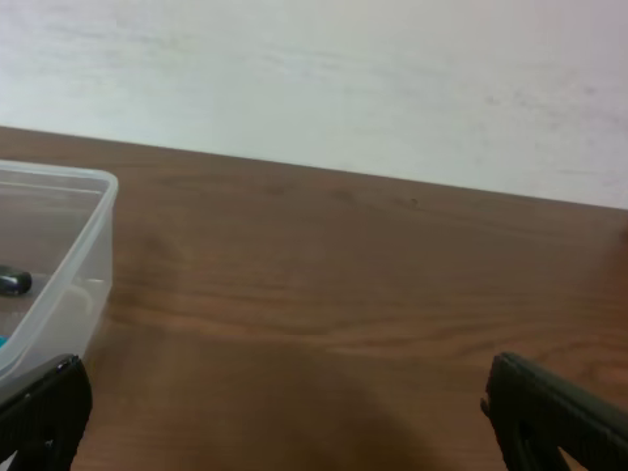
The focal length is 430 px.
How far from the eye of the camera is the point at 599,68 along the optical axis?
56.3cm

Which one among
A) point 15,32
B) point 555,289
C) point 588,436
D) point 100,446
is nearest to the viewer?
point 588,436

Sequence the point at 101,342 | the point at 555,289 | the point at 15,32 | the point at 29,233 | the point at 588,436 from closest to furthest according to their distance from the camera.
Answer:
the point at 588,436 < the point at 101,342 < the point at 29,233 < the point at 555,289 < the point at 15,32

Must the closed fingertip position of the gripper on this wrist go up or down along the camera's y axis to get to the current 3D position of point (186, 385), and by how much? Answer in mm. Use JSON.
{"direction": "down", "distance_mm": 67}

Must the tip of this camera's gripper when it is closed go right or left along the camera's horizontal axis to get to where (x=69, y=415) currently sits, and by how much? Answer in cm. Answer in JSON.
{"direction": "left", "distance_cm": 4.4}

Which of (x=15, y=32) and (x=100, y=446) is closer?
(x=100, y=446)

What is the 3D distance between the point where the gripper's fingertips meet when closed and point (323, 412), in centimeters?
20.7

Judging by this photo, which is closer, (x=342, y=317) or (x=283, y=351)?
(x=283, y=351)

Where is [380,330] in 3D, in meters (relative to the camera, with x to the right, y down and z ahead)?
(0.054, 0.079, 0.361)

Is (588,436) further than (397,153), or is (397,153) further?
(397,153)

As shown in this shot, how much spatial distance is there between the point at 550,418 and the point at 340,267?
1.144 ft

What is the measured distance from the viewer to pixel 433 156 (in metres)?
0.612

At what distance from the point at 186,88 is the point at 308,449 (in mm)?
454

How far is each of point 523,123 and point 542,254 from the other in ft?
0.624

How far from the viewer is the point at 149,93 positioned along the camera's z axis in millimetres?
537

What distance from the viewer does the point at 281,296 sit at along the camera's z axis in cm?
37.3

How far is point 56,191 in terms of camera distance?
0.971ft

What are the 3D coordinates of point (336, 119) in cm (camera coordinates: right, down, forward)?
(3.0, -15.5, 57.3)

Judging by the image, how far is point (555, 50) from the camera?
21.52 inches

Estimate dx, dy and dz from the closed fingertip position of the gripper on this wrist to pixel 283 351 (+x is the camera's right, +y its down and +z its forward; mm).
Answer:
(-16, 53, 227)

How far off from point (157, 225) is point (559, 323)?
401mm

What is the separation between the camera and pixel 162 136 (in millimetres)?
571

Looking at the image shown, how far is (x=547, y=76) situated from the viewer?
56.3cm

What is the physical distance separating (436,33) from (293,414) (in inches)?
18.34

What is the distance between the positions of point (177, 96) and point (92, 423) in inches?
16.57

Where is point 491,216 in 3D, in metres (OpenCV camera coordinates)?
(0.233, -0.025, 0.581)

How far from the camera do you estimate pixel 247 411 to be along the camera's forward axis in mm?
273
